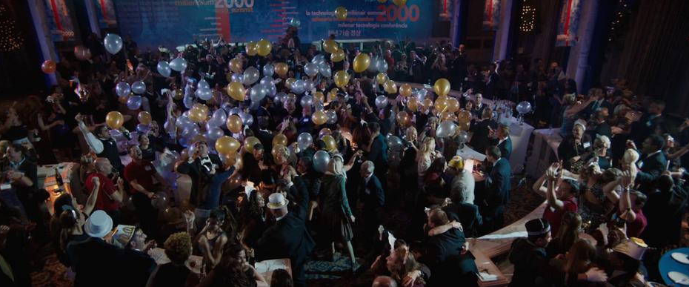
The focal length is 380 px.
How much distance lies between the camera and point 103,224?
2.82 metres

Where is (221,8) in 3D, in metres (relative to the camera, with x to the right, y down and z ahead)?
(-4.78, -5.25, 14.83)

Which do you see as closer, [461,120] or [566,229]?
[566,229]

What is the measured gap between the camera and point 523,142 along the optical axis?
21.4ft

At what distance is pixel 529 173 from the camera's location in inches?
266

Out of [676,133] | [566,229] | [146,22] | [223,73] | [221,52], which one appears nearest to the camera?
[566,229]

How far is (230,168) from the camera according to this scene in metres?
4.24

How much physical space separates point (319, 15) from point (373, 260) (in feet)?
43.9

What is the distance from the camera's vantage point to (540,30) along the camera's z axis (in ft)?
43.1

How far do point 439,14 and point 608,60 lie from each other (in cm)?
690

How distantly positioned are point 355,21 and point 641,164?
13314 mm

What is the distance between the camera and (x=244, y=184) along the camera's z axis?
14.4 ft

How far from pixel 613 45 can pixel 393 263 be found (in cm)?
1099

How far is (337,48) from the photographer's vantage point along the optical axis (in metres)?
8.44

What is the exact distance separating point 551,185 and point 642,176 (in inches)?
61.6

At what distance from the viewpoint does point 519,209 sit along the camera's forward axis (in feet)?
18.5

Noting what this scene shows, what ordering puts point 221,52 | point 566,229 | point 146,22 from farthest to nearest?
point 146,22
point 221,52
point 566,229

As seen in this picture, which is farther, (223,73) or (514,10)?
(514,10)

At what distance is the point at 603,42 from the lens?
8.87 m

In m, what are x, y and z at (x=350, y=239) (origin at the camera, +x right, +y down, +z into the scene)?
(0.06, 1.06, 4.18)

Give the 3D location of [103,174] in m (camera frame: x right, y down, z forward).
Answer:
(-2.39, 0.31, 3.77)

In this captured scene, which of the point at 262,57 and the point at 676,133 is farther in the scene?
the point at 262,57

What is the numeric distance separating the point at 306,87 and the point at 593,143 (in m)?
4.64
